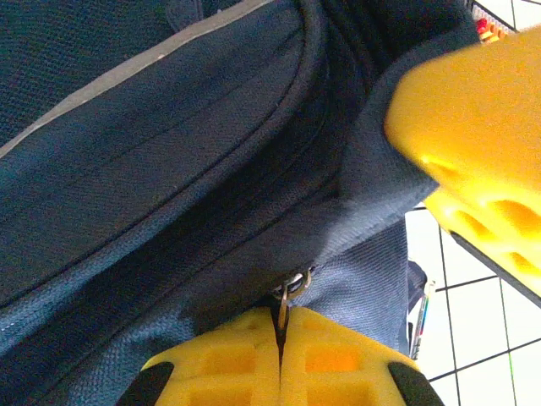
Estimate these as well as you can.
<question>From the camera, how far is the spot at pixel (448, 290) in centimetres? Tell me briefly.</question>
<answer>Depth: 40.7 cm.</answer>
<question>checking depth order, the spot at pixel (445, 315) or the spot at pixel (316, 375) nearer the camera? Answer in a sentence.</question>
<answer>The spot at pixel (316, 375) is closer.</answer>
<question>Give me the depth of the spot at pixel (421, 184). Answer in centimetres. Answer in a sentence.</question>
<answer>I'd say 7.0 cm.</answer>
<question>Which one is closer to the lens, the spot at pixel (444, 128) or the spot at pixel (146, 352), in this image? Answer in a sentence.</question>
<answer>The closer one is the spot at pixel (444, 128).</answer>
